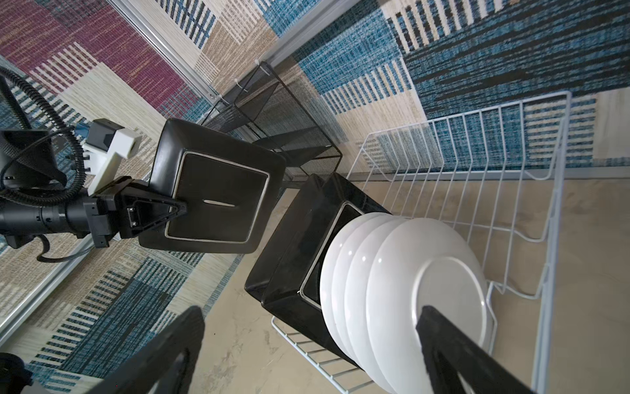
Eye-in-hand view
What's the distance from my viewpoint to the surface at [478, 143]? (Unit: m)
Its depth is about 0.422 metres.

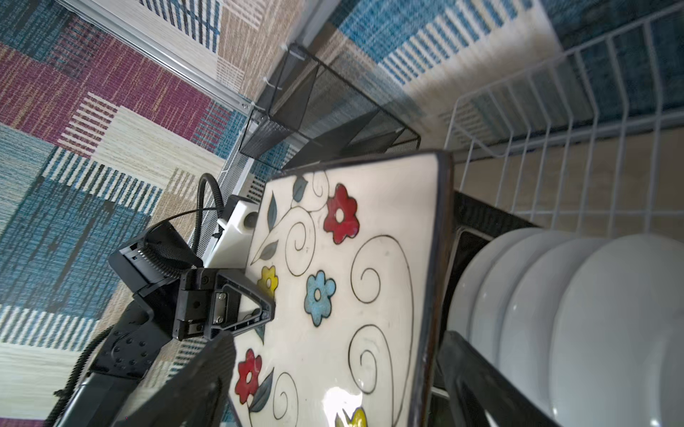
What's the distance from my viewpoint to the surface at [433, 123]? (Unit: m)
Its depth is about 0.506 metres.

